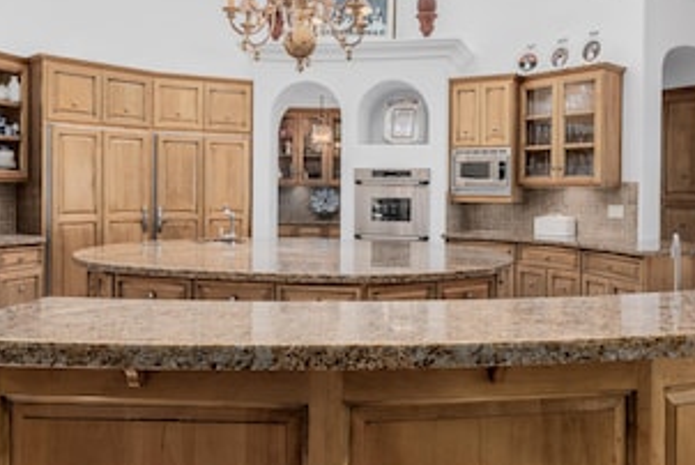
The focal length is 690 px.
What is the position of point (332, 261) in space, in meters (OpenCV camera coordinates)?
(-0.08, 0.16, 3.97)

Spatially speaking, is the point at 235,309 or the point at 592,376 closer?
the point at 592,376

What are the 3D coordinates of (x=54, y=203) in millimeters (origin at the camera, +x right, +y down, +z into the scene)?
(-2657, -266, 6455)

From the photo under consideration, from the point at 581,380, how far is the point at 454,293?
2.61 meters

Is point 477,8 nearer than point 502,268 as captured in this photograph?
No

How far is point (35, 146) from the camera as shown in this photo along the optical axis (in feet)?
21.2

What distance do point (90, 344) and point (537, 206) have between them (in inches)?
249

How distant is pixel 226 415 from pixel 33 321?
421mm

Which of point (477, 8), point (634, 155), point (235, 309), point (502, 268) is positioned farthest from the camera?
point (477, 8)

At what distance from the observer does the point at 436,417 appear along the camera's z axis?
125cm

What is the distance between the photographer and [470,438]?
127cm

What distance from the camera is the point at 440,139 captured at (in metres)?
7.10

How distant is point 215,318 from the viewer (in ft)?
4.54

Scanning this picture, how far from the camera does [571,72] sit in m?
6.27

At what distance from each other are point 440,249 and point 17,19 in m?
4.66

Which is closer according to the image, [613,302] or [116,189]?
[613,302]

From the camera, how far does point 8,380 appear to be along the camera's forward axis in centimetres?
128

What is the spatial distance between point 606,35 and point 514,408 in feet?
19.3

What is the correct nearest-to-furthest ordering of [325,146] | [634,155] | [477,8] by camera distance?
[634,155] → [477,8] → [325,146]

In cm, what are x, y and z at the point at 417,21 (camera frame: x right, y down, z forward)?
(77, -226, 736)

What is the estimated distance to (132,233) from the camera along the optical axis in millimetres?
7000

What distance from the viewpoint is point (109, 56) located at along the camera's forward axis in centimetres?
719

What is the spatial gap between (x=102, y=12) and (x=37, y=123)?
1464mm
